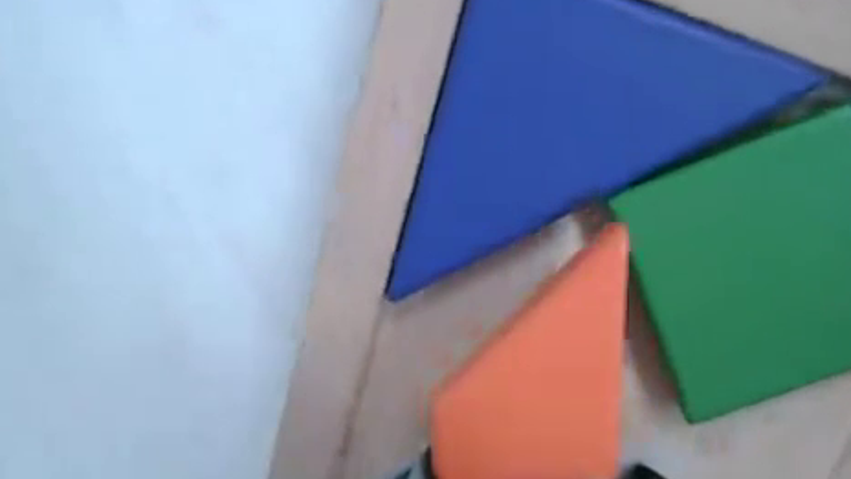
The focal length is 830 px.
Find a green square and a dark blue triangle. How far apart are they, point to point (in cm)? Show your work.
Green square: at (762, 246), depth ≈ 11.2 cm
Dark blue triangle: at (578, 87), depth ≈ 10.8 cm
Difference across the image ≈ 3.2 cm
Depth difference = 11.2 − 10.8 = 0.4 cm
Straight-line distance = √(difference across the image² + depth difference²) = √(3.2² + 0.4²) = 3.2 cm
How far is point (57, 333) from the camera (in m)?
0.130
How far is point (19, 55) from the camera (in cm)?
11.8
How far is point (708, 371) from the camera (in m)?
0.118
